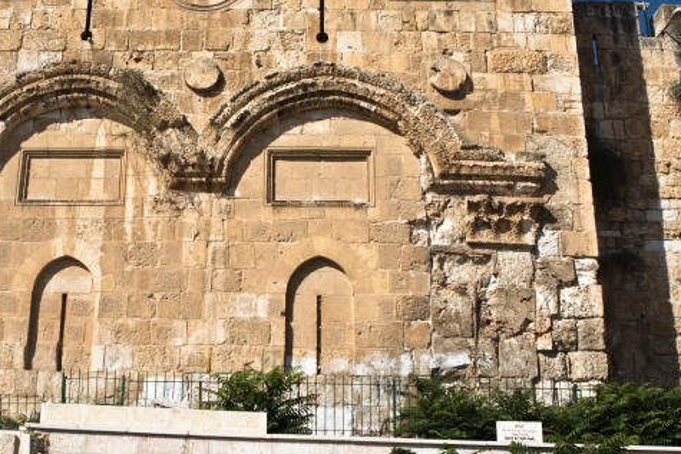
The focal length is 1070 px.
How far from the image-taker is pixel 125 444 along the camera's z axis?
990 centimetres

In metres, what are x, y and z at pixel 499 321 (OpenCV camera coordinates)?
(1.94, 1.17, 13.47)

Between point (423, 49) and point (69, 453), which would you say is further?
point (423, 49)

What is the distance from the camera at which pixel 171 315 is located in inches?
518

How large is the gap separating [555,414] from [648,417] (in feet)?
3.03

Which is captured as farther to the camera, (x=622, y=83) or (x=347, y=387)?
(x=622, y=83)

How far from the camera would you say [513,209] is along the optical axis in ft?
45.5

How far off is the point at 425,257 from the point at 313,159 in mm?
1939

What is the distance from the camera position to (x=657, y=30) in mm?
17017

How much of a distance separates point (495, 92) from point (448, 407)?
4.73 metres

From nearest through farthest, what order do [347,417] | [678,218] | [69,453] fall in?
1. [69,453]
2. [347,417]
3. [678,218]

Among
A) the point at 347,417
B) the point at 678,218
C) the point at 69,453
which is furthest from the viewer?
the point at 678,218

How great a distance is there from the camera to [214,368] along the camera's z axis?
42.4ft

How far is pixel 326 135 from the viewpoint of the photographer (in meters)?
14.2

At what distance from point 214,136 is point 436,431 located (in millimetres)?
4865

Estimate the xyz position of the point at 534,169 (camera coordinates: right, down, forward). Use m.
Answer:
(2.41, -0.71, 13.90)

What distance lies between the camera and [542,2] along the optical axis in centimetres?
1496

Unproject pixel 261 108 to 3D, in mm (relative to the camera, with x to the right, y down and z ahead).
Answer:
(-1022, -1533, 13897)

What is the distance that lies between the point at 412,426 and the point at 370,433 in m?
1.22

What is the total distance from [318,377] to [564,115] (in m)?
4.73

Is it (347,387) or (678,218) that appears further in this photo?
(678,218)

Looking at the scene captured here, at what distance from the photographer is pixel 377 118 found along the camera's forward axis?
1424 centimetres

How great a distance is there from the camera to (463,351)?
43.5 ft
